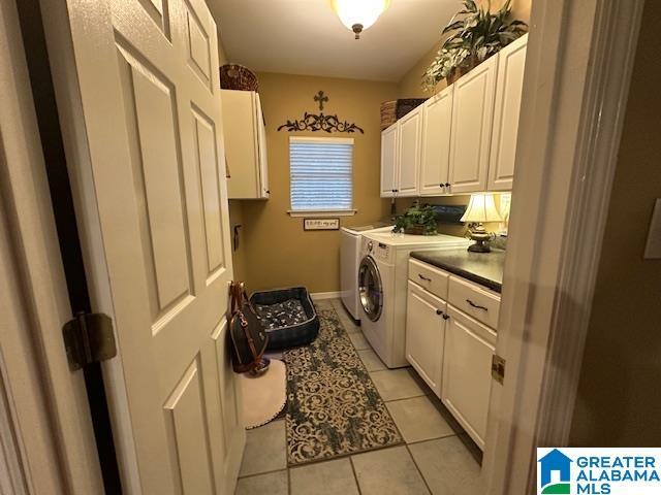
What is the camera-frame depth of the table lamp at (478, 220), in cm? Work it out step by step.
Edge pixels: (492, 192), (468, 251)
Physical size across the view ≈ 42.3 cm
Apparent size = sqrt((492 - 468)^2 + (251 - 192)^2) = 64 px
Focal length ≈ 270 px
Depth = focal length * physical size / apparent size = 270 * 42.3 / 64 = 178.5 cm
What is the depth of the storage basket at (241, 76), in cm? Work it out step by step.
Edge pixels: (219, 76), (257, 79)
Physical size across the view ≈ 29.5 cm
Apparent size = sqrt((257 - 219)^2 + (79 - 76)^2) = 38 px
Depth = focal length * physical size / apparent size = 270 * 29.5 / 38 = 209.6 cm
